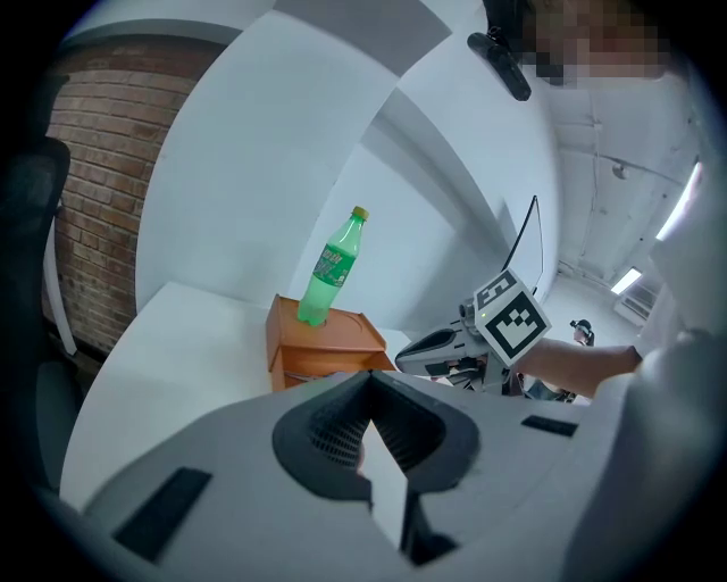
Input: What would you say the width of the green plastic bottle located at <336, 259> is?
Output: 6 cm
